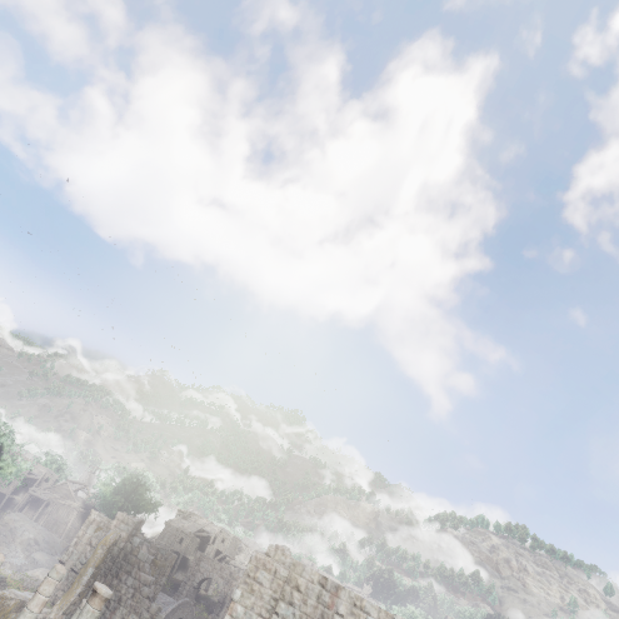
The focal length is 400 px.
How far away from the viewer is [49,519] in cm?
6378

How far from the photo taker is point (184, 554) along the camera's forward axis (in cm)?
6317

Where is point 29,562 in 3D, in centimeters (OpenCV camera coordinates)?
(-3617, 3247, 4925)

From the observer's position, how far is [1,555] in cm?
1122

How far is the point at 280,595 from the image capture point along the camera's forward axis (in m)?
12.8

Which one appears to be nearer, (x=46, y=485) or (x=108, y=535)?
(x=108, y=535)

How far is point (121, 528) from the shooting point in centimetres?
2224

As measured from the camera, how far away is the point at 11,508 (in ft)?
226

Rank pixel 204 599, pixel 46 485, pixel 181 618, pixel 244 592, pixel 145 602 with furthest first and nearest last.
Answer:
pixel 46 485
pixel 204 599
pixel 181 618
pixel 145 602
pixel 244 592

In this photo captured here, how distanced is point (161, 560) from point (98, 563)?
10.5 meters

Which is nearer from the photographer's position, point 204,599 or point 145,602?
point 145,602

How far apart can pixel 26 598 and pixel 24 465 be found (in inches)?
635

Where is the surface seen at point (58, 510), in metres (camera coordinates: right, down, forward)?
(-42.45, 33.84, 64.58)

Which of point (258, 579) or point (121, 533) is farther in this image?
point (121, 533)

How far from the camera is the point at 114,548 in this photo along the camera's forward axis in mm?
21633

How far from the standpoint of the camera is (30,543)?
53.9 meters

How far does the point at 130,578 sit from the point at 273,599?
43.8 ft

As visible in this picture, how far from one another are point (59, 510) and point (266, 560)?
70.5 meters

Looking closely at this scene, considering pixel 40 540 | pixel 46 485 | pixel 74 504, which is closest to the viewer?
pixel 40 540

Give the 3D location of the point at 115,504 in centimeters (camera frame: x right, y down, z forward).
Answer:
(-3256, 3252, 6470)

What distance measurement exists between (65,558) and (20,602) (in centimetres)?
1706

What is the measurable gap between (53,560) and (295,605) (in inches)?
2191

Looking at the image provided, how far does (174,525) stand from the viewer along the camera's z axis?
64944 millimetres
